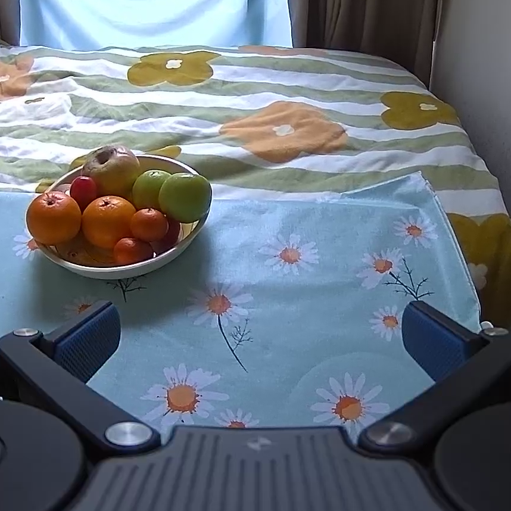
The span of the small green fruit near <183, 195> from edge to edge is 5.2 centimetres.
Measured in 3D, the distance from the bowl near <77, 256> to the small green fruit near <183, 195> is 12.6 centimetres.
From the lens, the small green fruit near <183, 195> is about 42.6 centimetres away.
In camera coordinates, the light blue daisy-print cloth has a depth of 39.4 centimetres.
